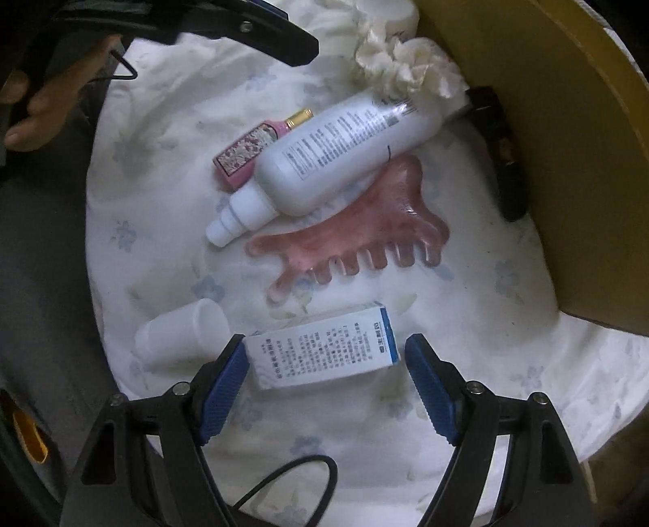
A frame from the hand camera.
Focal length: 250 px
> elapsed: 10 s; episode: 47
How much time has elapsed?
10 seconds have elapsed.
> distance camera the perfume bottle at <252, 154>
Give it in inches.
4.1 inches.
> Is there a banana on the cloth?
No, there isn't.
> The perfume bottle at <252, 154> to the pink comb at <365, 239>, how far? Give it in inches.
2.6 inches.
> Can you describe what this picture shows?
A black gripper with blue pads is positioned around a small white box on a pale floral cloth, with a white bottle, a pink comb-like tool and other small items nearby.
